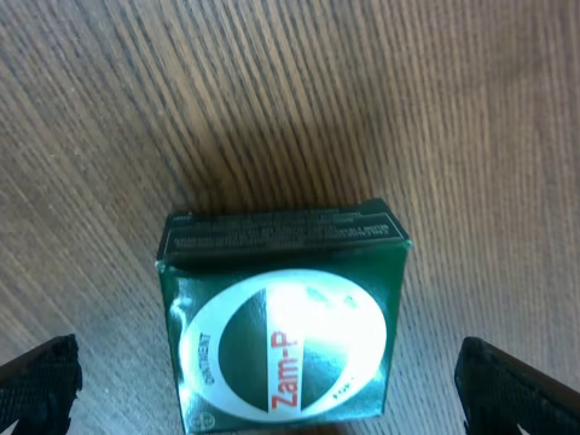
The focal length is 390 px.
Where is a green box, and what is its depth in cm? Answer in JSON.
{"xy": [282, 279], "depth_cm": 9.7}
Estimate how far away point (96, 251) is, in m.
0.117
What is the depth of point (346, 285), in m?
0.099
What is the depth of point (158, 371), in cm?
13.8
